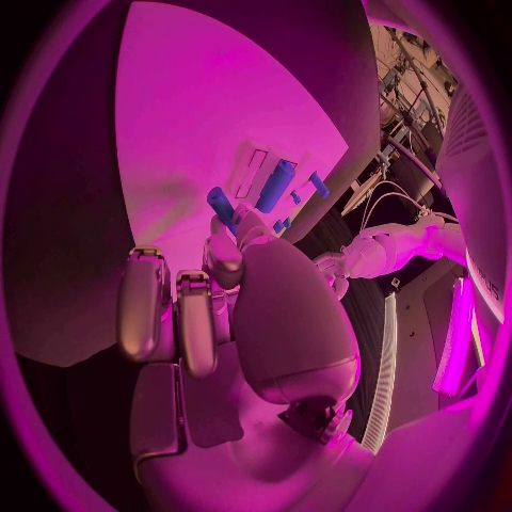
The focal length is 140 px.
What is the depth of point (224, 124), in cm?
9.6
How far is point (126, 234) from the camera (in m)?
0.111
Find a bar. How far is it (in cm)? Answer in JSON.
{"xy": [275, 187], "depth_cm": 16.4}
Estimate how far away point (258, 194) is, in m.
0.177
